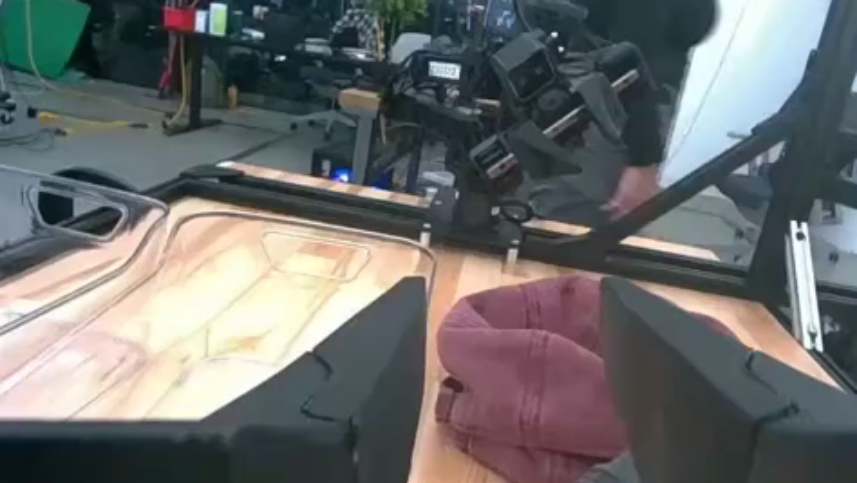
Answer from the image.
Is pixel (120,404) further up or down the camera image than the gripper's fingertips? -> down
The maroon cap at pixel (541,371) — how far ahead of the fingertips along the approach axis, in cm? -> 18.8
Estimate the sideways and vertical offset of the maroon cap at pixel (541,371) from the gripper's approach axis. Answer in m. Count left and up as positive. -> [-0.034, -0.150]
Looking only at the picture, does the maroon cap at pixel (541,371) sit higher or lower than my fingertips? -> lower
